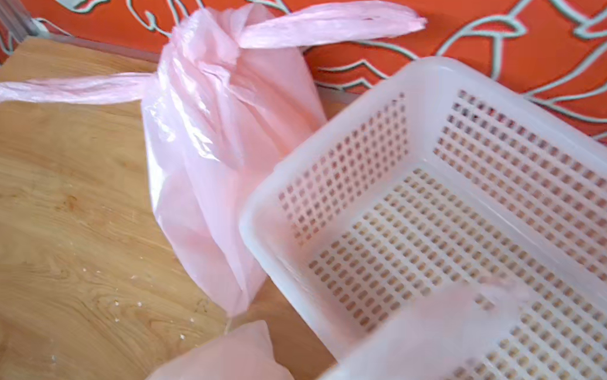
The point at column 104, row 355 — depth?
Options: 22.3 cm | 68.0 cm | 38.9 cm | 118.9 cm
38.9 cm
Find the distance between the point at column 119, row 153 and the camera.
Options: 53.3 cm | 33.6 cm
53.3 cm
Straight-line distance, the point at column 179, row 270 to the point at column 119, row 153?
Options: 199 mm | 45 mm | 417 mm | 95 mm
199 mm
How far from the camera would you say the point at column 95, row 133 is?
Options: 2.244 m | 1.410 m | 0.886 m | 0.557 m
0.557 m
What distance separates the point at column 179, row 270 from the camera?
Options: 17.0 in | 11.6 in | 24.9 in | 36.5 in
17.0 in
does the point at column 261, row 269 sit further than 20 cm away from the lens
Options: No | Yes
Yes
